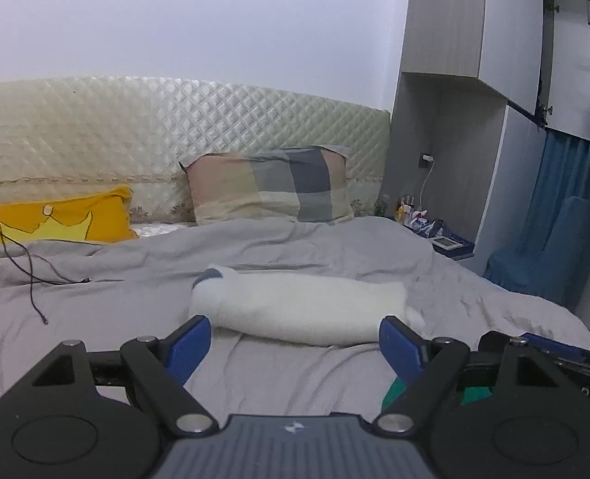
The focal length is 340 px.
1. Taking depth into account, what's the distance between the grey bedsheet @ <68, 330> and the white folded garment @ <301, 308>?
0.49 m.
2. Tell me how far into the scene the quilted headboard @ <159, 124> sits, measured from the camera.
1.18 m.
3. If you stretched a string from the spot at <538, 245> straight to the yellow pillow @ <44, 224>, how long would it be?
2.94 m.
